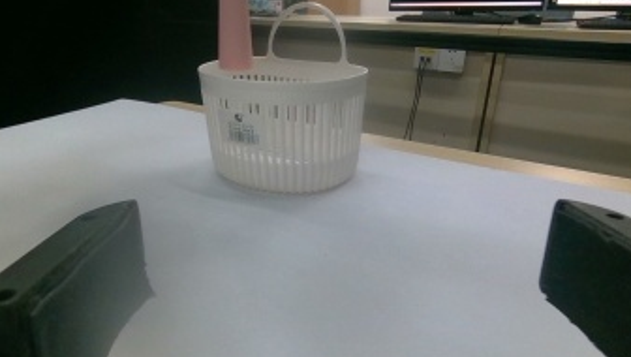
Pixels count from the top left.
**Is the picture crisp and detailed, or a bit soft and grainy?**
The picture is a bit soft and grainy.

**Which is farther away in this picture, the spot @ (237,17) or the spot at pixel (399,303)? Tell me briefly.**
Looks like the spot @ (237,17).

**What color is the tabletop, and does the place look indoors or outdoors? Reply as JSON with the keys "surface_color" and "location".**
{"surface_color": "white", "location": "indoors"}

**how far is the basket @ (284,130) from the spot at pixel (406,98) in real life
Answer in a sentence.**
My estimate is 51.0 inches.

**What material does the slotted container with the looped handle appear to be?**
It appears to be made of plastic.

